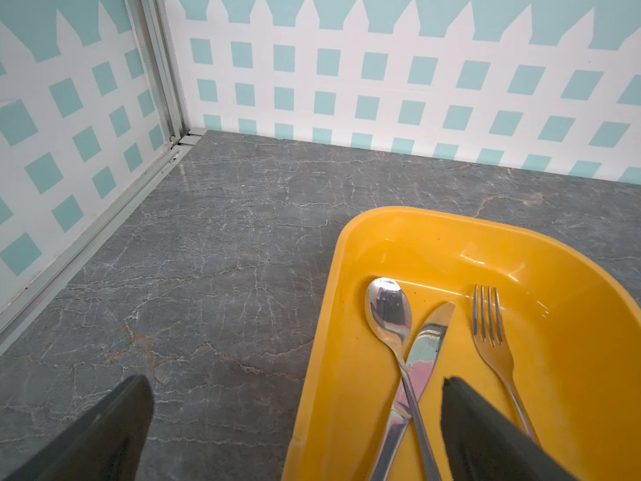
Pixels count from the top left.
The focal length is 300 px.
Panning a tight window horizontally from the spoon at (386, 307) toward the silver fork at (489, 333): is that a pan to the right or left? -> Right
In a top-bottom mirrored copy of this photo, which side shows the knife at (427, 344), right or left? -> Right
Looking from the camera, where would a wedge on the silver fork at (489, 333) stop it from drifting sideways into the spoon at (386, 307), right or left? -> Left
